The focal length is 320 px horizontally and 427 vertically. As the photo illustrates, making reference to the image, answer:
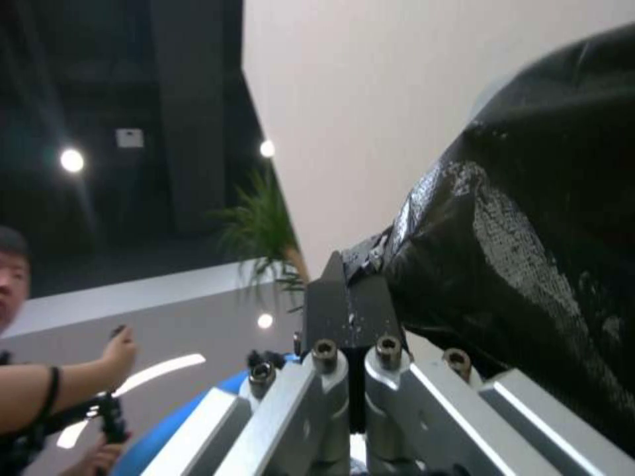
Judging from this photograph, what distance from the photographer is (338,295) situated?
0.415ft

